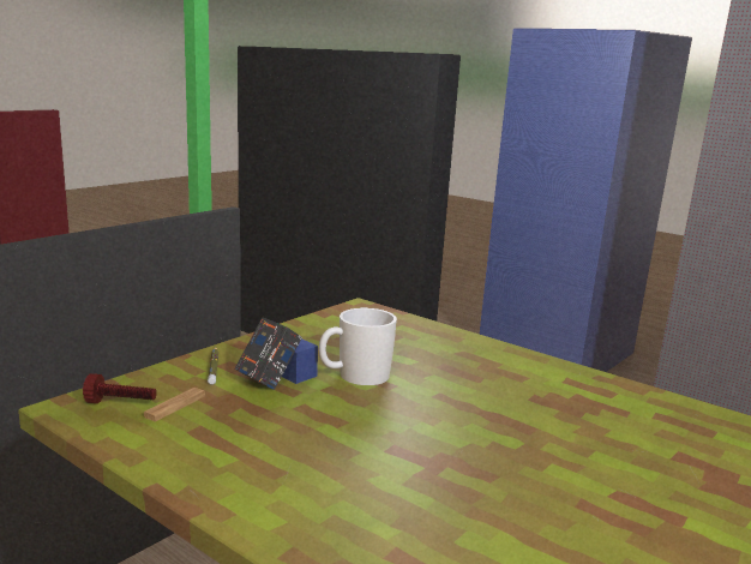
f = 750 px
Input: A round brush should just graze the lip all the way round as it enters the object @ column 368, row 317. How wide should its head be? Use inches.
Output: 2.9 in.
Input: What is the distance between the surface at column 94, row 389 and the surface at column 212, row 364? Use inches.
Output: 7.3 in.
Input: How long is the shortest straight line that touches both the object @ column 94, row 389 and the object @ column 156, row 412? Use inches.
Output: 0.3 in.
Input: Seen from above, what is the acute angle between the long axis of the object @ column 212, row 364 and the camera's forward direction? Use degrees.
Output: 10 deg.
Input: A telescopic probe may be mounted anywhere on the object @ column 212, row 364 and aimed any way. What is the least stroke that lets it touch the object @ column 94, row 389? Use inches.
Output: 3.5 in.
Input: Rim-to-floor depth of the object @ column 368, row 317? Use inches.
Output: 3.4 in.
